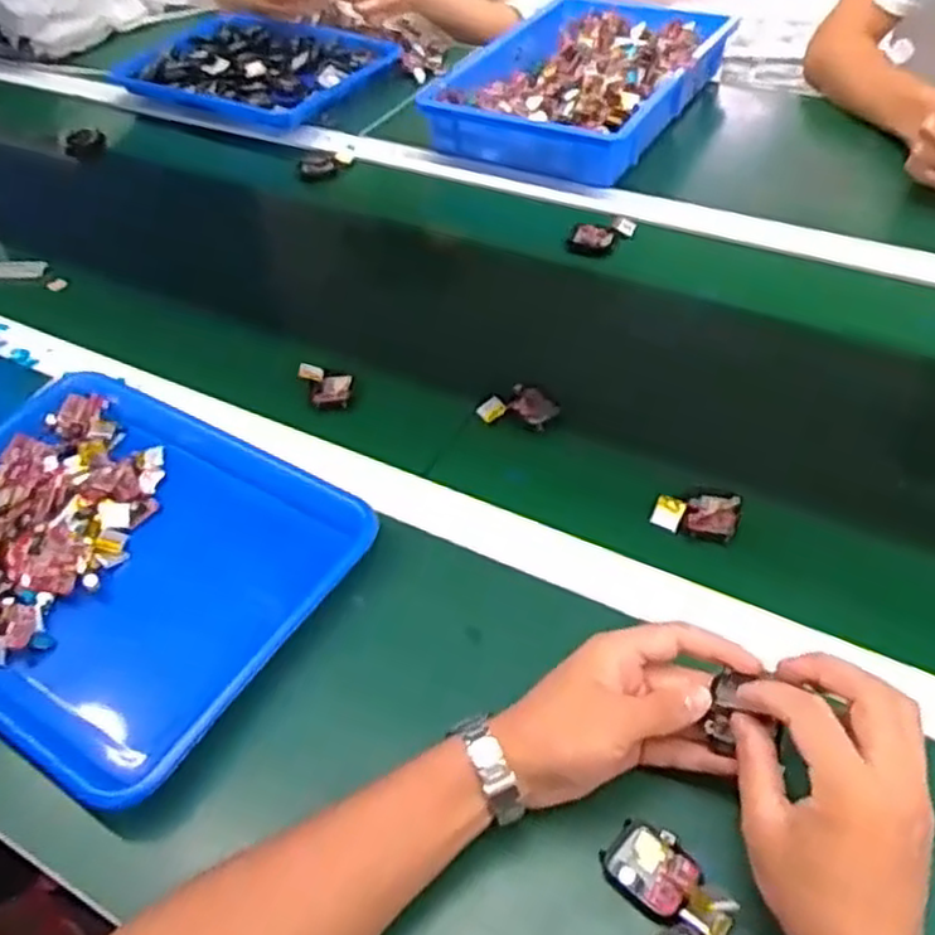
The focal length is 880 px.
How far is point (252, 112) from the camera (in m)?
1.14
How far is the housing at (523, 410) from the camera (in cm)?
70.5
